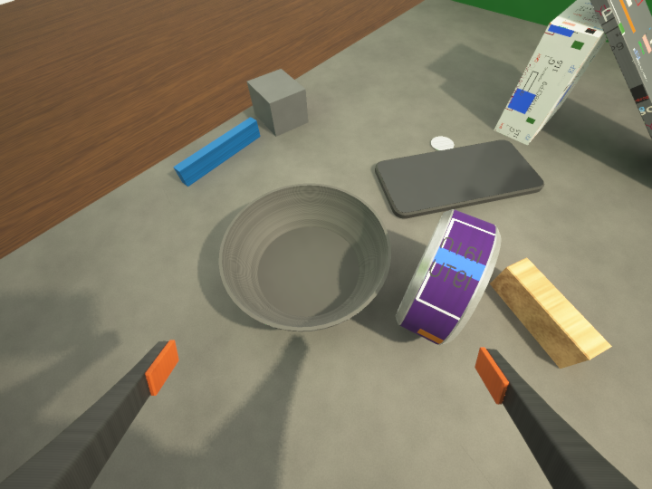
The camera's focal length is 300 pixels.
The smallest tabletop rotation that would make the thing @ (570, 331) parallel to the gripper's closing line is 64 degrees.
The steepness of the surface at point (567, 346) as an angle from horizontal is 90 degrees.
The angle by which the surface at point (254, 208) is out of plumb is 18 degrees.
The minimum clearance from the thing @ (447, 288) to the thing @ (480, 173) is 4.5 centimeters.
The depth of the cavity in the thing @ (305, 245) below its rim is 3.4 centimeters.
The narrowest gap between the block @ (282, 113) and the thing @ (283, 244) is 12.0 centimeters.
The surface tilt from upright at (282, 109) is 0 degrees.
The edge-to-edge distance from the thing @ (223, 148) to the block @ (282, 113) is 1.4 centimeters.
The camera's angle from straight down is 33 degrees.
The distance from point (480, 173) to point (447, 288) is 18.9 centimeters.
